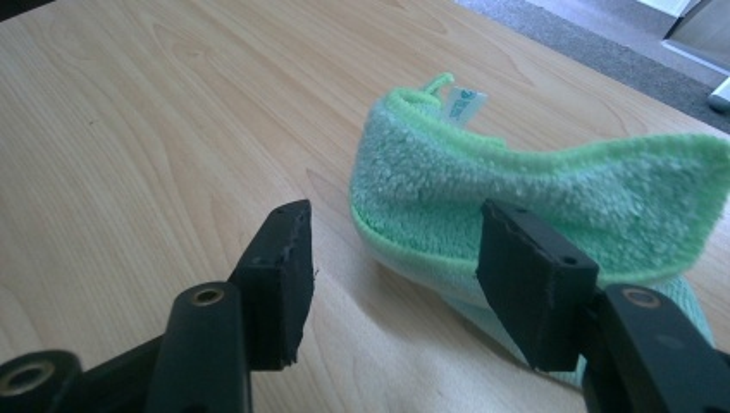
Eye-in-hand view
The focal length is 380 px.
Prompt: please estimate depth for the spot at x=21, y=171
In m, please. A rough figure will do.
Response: roughly 0.24 m

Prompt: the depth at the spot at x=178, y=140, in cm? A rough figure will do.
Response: roughly 25 cm

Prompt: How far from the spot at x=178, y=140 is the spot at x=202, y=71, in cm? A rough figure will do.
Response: roughly 7 cm

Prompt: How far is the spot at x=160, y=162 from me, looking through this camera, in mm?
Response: roughly 239 mm

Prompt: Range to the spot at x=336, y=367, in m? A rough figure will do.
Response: roughly 0.17 m

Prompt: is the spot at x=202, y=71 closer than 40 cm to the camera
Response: yes

